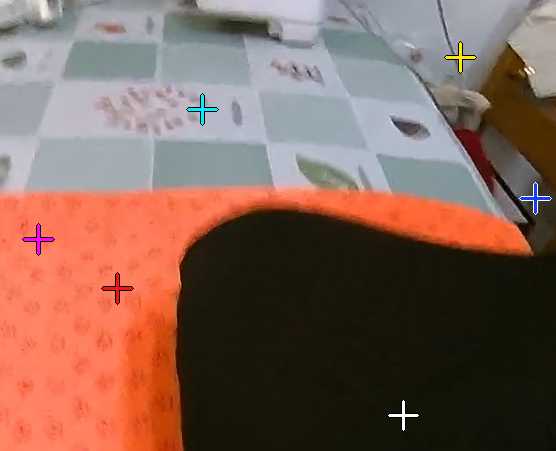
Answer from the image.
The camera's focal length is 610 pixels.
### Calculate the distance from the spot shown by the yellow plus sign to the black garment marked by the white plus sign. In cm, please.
109.2 cm

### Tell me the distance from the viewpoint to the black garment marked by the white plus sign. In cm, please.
25.0 cm

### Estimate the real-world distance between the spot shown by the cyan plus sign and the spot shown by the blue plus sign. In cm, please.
77.8 cm

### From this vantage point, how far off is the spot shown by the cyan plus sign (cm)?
55.5 cm

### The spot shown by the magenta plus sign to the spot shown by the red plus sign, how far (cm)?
7.0 cm

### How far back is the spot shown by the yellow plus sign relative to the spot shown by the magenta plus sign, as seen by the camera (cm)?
81.8 cm

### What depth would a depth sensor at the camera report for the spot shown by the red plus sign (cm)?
36.1 cm

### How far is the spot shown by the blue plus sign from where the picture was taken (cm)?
109.5 cm

